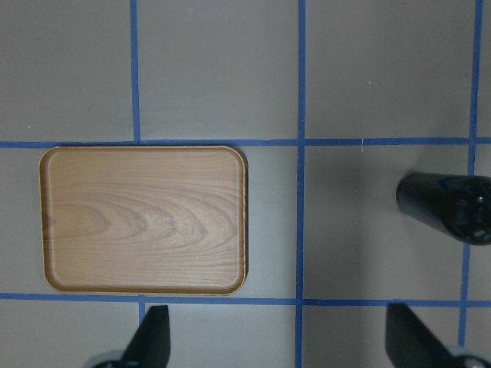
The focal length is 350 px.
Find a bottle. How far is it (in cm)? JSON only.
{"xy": [453, 203], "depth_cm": 36.3}
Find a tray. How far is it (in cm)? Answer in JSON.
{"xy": [140, 220], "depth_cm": 53.6}
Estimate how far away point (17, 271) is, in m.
0.555
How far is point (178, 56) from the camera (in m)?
0.515
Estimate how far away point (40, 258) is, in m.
0.551
